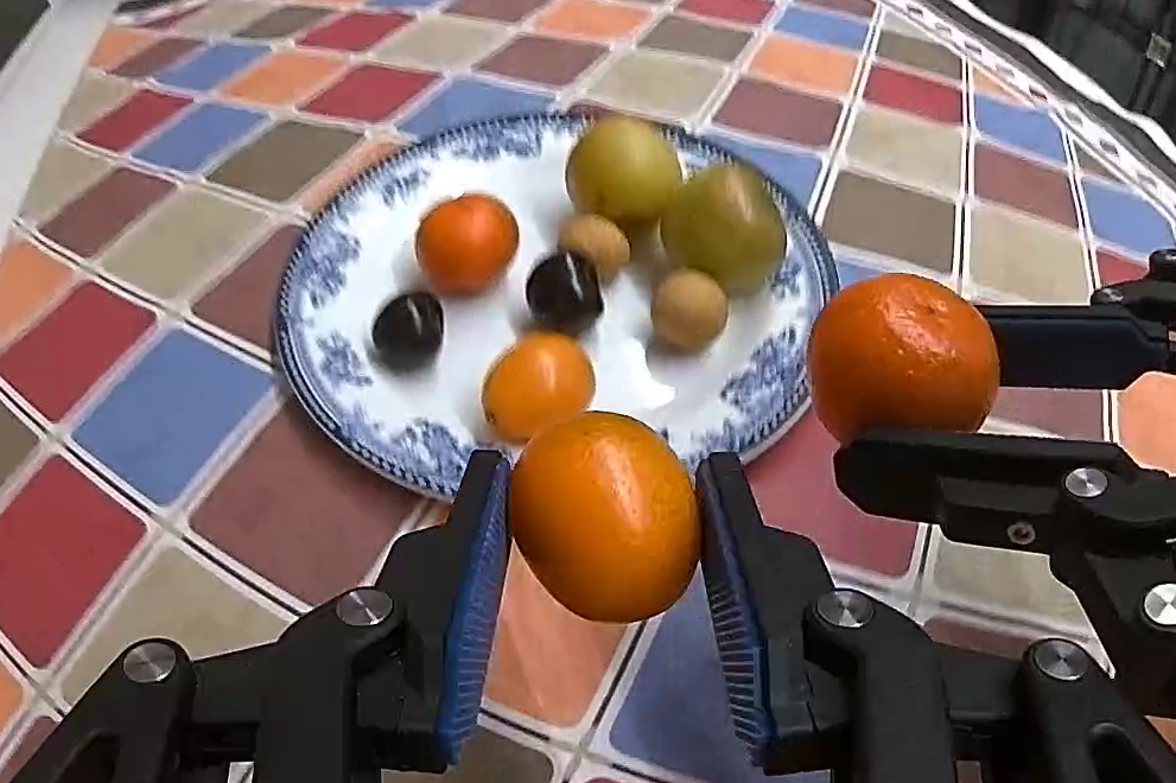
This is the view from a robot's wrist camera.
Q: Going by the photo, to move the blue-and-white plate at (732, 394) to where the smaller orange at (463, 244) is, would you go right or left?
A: left
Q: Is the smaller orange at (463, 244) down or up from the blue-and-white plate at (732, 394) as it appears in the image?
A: up
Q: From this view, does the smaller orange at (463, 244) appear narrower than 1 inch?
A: no
